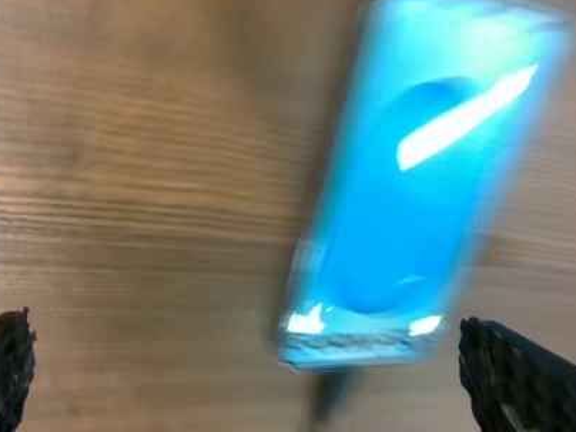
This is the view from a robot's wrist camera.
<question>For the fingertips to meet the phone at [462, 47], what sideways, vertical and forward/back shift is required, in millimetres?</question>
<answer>right 69, up 43, forward 86</answer>
